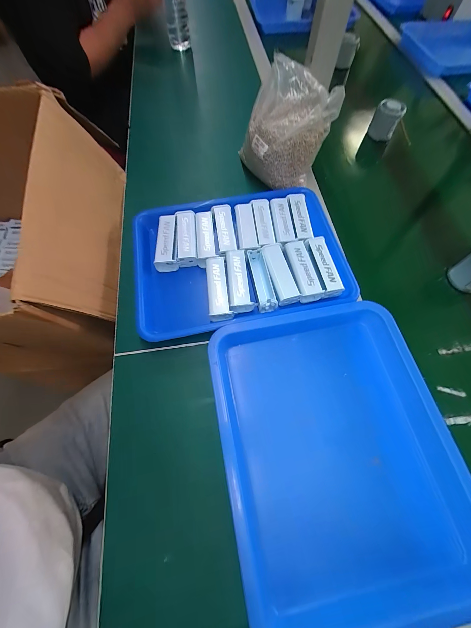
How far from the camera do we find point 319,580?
275 millimetres

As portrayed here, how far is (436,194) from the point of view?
0.72 metres

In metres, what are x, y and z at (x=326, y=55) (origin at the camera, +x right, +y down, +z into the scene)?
(0.143, -0.406, 0.394)

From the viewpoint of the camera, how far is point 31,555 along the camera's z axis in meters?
0.24

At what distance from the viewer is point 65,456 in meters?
0.45

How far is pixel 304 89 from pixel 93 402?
2.223 feet

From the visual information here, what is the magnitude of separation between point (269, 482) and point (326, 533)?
8.6cm

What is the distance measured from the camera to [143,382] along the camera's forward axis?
41.8 centimetres

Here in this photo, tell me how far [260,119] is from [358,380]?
18.59 inches

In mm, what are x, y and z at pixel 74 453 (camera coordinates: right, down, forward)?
(-291, 251, 453)

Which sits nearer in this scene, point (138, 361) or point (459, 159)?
point (138, 361)

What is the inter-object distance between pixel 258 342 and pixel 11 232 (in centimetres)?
75.4

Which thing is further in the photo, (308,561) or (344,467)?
(344,467)

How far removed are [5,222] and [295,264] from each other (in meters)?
0.79

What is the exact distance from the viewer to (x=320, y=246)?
0.41m

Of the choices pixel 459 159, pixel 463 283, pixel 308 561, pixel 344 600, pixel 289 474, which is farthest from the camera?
pixel 459 159

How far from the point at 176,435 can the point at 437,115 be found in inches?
65.69

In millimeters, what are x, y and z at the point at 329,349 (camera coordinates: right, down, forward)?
(147, 55, 392)

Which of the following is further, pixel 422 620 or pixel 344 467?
pixel 344 467

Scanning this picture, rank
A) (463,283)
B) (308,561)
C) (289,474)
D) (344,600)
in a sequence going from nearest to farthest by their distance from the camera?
(344,600), (308,561), (289,474), (463,283)

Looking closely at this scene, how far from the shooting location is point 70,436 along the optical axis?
18.20 inches

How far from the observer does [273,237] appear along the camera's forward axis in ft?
1.39

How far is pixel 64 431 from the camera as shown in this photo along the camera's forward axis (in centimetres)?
46.5
